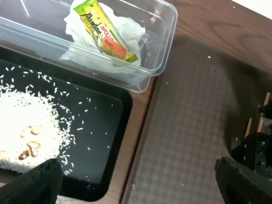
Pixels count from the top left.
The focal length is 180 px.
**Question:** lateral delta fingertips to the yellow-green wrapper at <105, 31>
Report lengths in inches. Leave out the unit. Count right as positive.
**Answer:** -2.3

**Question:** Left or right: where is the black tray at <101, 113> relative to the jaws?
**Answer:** left

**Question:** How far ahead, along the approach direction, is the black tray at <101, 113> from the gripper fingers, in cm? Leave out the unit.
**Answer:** 22.7

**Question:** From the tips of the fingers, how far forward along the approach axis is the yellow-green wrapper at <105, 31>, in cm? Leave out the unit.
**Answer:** 28.3

